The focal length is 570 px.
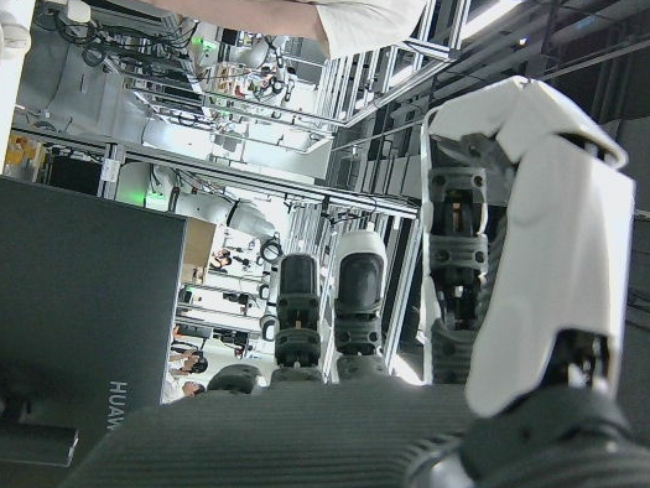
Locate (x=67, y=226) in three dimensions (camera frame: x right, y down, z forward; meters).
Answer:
(-0.257, -0.018, 0.568)

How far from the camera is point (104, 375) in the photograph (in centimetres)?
64.8

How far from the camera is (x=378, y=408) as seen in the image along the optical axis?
0.092 m

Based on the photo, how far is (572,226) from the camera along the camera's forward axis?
3.47 inches

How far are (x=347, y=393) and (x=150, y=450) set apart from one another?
3.3 cm

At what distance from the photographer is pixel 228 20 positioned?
1.297 m

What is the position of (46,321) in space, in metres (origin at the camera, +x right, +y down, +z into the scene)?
(-0.301, 0.084, 0.615)

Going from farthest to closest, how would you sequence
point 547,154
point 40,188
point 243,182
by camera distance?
point 243,182
point 40,188
point 547,154

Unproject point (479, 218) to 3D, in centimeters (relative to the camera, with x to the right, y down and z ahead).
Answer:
(4.5, -0.7, 17.0)

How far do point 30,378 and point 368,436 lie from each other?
2.206 ft

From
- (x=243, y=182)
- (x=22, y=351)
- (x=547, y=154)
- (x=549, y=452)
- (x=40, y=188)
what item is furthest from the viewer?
(x=243, y=182)

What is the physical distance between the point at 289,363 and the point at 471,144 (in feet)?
0.321

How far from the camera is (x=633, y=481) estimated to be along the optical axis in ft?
0.203

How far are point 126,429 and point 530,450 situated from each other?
0.188ft

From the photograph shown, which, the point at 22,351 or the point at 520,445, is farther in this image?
the point at 22,351

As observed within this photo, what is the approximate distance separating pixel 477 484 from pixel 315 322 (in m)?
0.143

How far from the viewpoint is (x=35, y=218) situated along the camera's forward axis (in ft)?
1.855

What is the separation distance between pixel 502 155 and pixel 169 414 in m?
0.081

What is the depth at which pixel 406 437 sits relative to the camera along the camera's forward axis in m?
0.083

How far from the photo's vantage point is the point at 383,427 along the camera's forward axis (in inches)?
3.40

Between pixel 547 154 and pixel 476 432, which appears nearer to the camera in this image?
pixel 476 432

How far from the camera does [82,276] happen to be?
59.1cm

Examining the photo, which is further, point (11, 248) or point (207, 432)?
point (11, 248)
